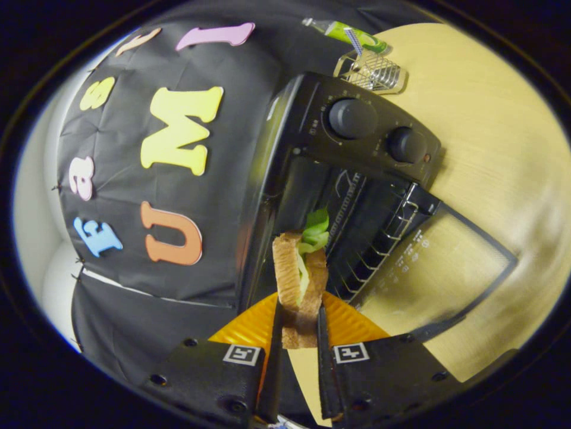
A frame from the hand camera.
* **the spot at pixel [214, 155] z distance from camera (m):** 0.585
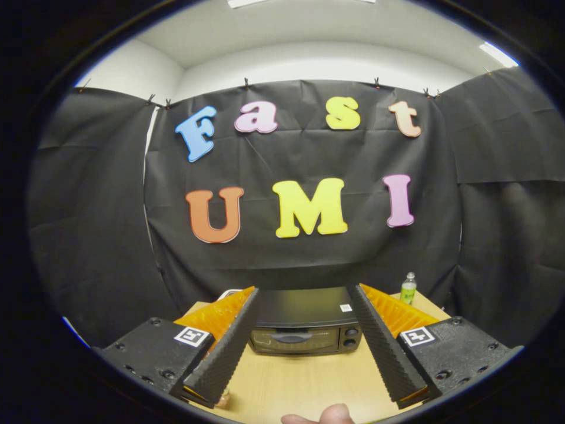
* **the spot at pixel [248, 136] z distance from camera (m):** 0.948
